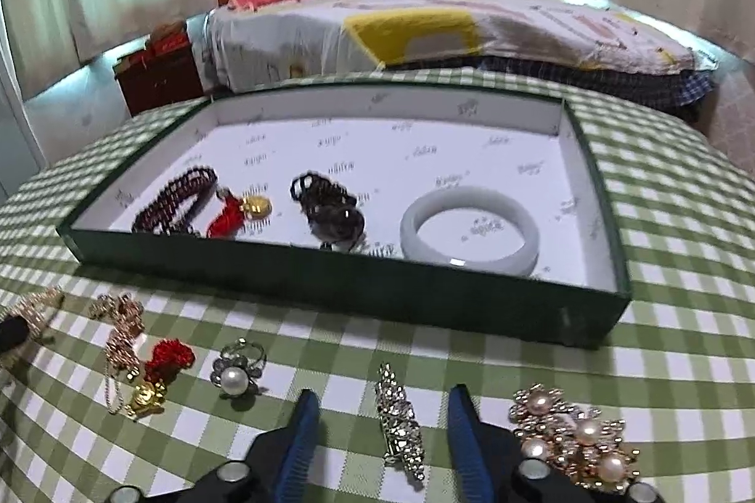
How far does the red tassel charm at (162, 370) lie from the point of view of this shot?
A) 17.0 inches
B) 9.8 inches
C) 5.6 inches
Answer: C
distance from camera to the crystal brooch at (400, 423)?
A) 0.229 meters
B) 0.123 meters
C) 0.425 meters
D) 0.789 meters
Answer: B
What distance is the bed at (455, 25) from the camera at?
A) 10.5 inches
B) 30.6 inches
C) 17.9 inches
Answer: C
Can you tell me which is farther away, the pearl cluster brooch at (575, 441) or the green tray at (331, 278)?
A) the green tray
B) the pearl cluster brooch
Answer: A
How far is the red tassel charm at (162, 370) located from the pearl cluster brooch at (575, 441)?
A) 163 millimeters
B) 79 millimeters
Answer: A
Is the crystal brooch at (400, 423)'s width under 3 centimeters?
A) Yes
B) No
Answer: A
